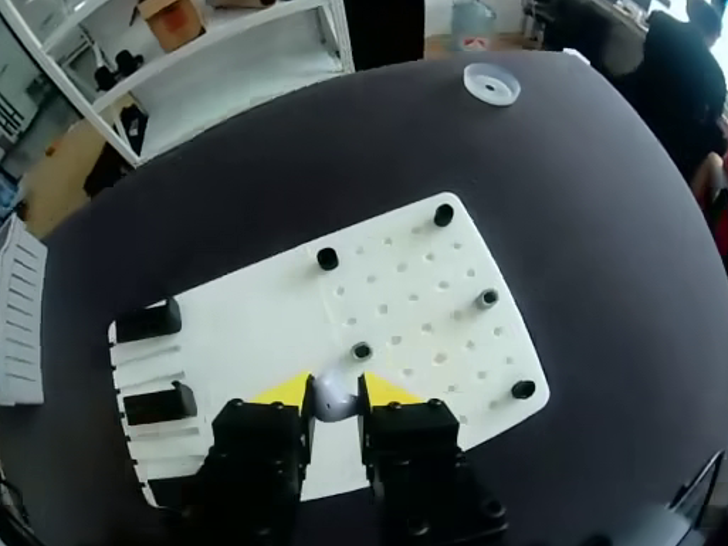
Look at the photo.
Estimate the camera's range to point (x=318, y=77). Close to 116.9 centimeters.
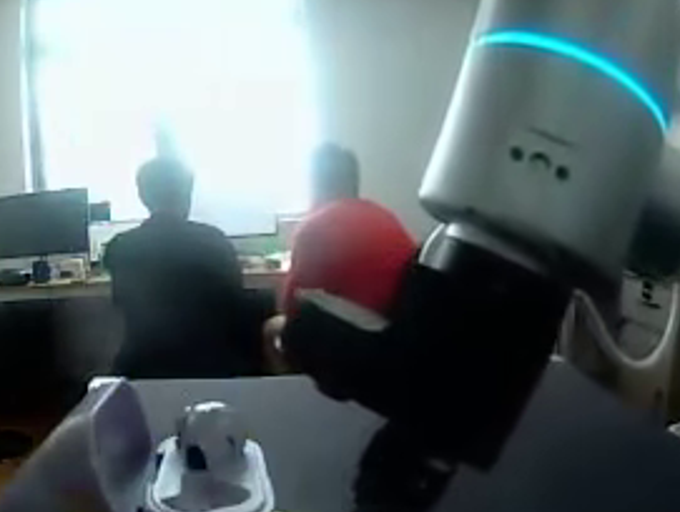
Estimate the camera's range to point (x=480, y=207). Close to 19.3 centimeters.
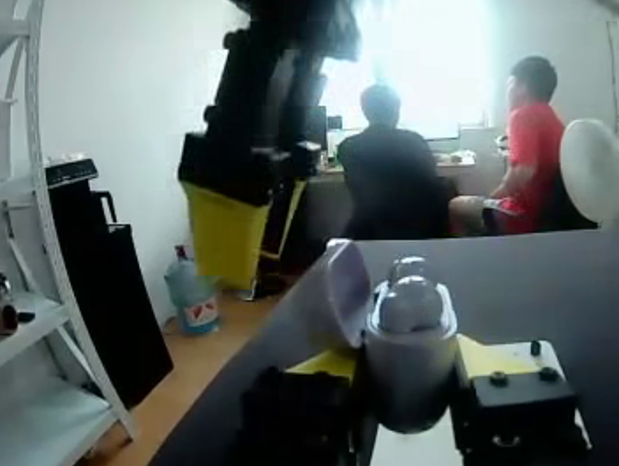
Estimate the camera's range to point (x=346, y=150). Close to 169.1 centimeters.
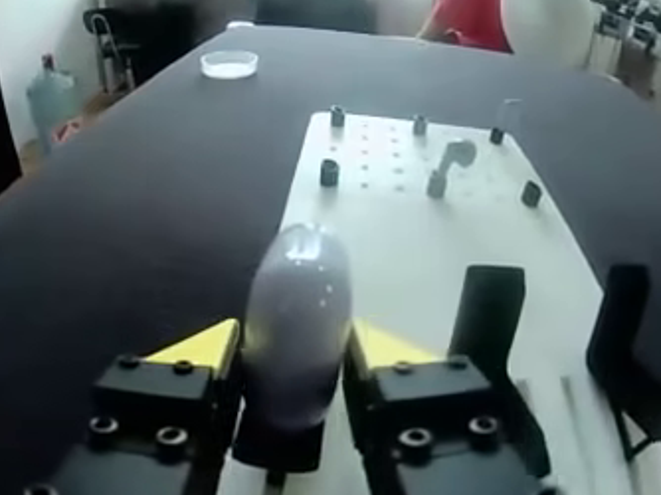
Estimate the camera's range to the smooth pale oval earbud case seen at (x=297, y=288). Close to 8.5 centimeters.
